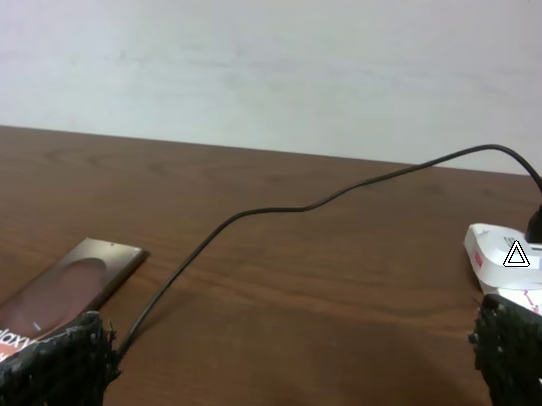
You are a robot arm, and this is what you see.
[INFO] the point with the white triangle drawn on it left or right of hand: Right
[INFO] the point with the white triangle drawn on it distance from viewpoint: 31 cm
